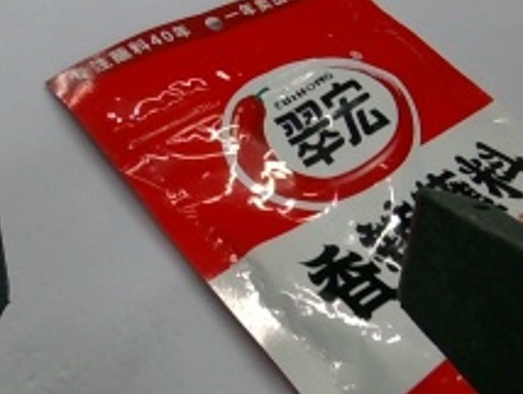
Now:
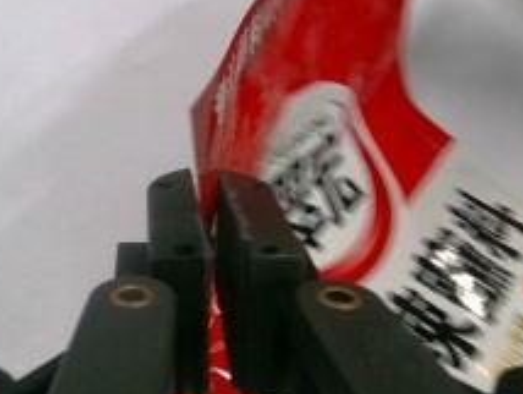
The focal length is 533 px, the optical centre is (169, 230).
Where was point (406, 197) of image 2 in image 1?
[425, 137]
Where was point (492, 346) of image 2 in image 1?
hidden
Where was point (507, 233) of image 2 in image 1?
[517, 178]
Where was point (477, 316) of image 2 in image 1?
hidden
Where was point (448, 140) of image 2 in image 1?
[486, 103]
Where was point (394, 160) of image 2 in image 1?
[422, 109]
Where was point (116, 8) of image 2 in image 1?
out of view
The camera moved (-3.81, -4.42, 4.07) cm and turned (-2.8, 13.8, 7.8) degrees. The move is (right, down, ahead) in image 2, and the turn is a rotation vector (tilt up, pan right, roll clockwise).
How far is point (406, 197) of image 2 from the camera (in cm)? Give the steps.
Match in image 1: (425, 137)
Lens distortion: small
With the camera's turn undone = (425, 137) rotated by (2.8, -13.8, -7.8) degrees = (268, 95)
Shift in x = 268 - 406 = -138 px
Pixels from centre = 268 - 169 = 99 px
Depth = (focal length * move right - pixels from centre * move ahead) / shift = (533 * (-3.81) - 99 * 4.07) / (-138) = (-2030.73 - 402.93) / (-138) = -2433.66 / (-138) = 17.6 cm
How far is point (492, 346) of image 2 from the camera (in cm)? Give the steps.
Match in image 1: hidden, so can't triangulate
Depth: about 14.8 cm
